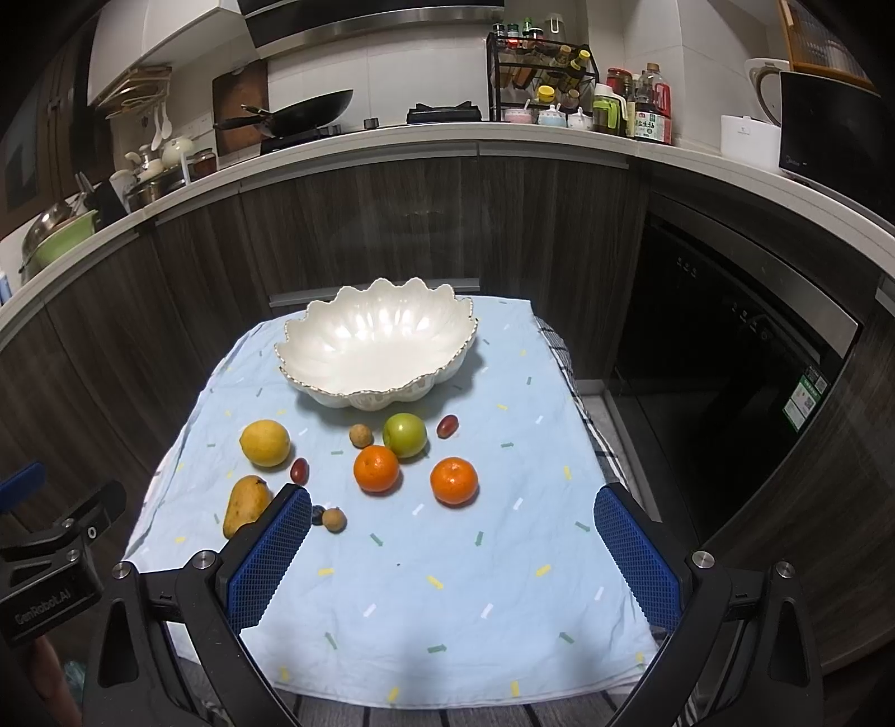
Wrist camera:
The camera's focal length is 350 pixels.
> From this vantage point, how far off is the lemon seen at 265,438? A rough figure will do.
33 centimeters
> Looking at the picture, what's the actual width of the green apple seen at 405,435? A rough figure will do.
5 centimeters
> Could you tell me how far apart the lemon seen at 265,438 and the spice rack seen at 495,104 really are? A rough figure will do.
105 centimeters
